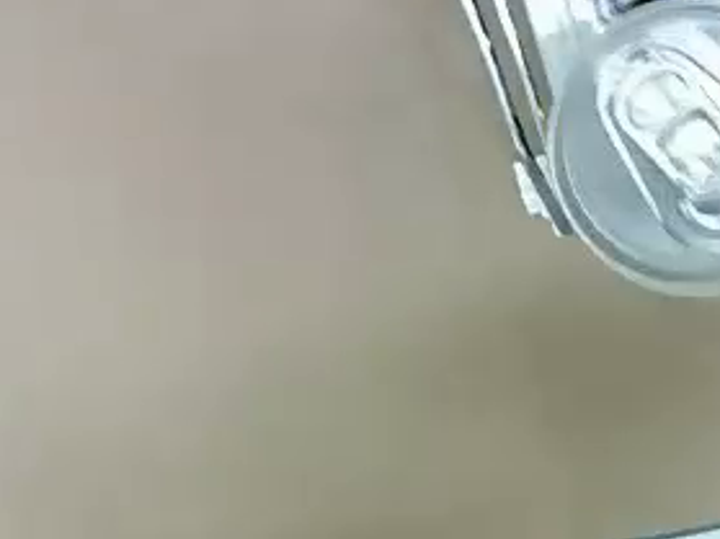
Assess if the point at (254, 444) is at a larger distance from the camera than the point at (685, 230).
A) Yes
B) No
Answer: A) Yes
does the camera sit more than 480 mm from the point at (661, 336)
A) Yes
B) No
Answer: B) No
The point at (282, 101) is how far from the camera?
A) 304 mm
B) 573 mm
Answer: A) 304 mm
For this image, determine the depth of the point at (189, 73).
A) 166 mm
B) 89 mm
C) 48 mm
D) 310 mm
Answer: D) 310 mm
